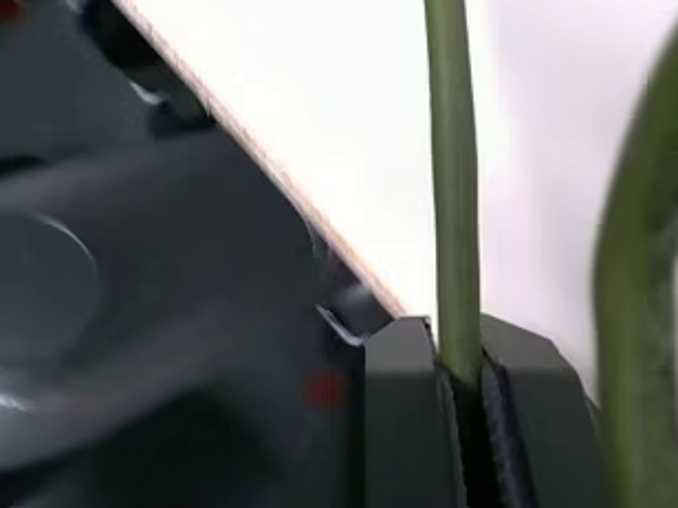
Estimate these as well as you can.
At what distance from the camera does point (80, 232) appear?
approximately 0.296 m

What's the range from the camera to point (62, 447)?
approximately 0.284 m

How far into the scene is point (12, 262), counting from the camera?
approximately 0.275 m

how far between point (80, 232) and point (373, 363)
approximately 0.238 m

